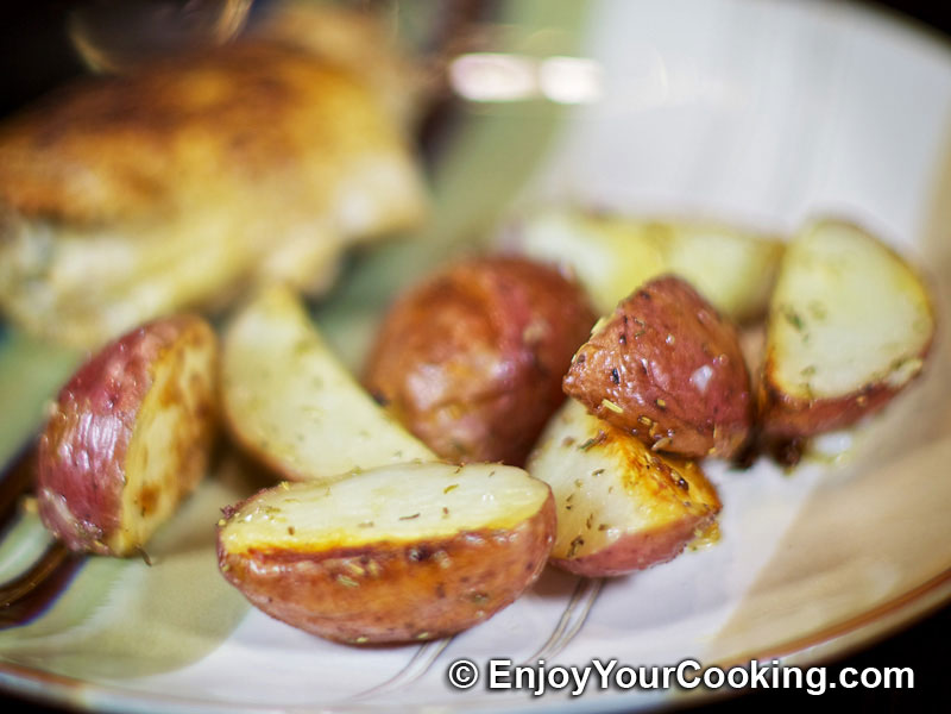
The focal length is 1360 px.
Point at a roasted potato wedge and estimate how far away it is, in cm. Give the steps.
Location: (391, 550)
Edge pixels: (220, 567), (553, 533)
Size in the image = √((553 − 220)² + (567 − 533)²) = 335 px
Actual size ≈ 5.3 cm
Distance from the camera = focal length × actual size ÷ size in the image = 1360 × 5.3 ÷ 335 = 21.5 cm
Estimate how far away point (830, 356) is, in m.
0.248
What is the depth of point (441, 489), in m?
0.219
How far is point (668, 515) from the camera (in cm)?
22.4
